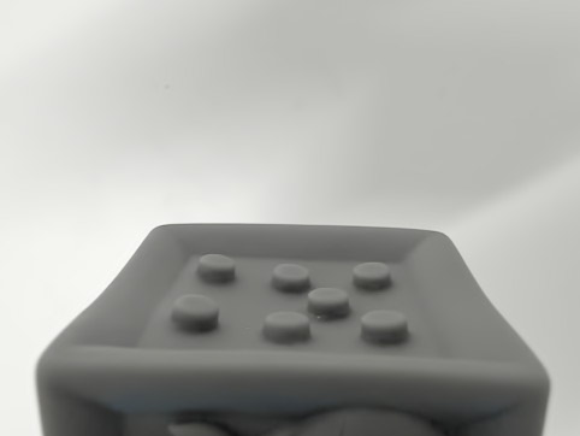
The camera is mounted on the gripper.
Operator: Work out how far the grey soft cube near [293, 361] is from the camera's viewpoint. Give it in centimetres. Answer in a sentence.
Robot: Measured from the camera, the grey soft cube near [293, 361] is 6.9 cm away.
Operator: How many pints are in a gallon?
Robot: There are eight pints in a gallon.
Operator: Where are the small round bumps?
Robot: On top of the cube
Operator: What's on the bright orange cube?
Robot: The cube is grey, not orange
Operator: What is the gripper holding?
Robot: No gripper fingers are in view, and nothing is seen being held.
